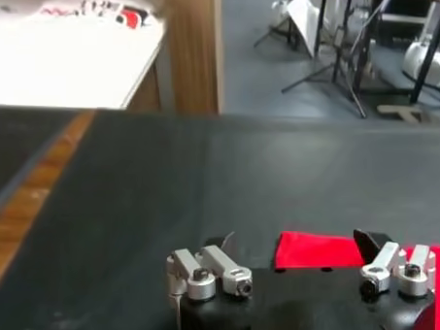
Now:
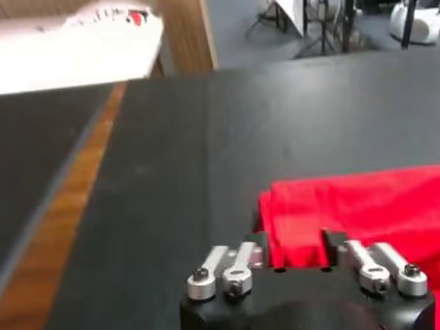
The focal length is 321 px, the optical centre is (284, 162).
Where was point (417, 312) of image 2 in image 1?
on the gripper
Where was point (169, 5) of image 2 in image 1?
[177, 7]
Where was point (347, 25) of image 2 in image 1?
[363, 56]
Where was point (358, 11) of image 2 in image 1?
[372, 40]
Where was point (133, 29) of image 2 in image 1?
[124, 33]
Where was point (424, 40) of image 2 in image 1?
[438, 83]
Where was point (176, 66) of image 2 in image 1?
[173, 78]
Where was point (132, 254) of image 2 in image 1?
out of view
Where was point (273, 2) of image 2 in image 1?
[288, 17]
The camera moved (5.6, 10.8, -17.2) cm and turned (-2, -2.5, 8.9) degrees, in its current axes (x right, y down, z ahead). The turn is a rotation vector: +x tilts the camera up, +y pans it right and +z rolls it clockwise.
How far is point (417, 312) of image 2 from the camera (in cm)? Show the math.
Same point in image 1: it moves with the camera, so can't triangulate
Depth by eye ≈ 14.4 cm
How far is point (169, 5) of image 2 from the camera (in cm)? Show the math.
Same point in image 1: (177, 7)
Lens distortion: small
Without the rotation = (177, 7) rotated by (2, 2.5, -8.9) degrees = (167, 13)
Shift in y = 13 - 5 = 8 px, too small to triangulate
Depth by eye ≈ 101.7 cm
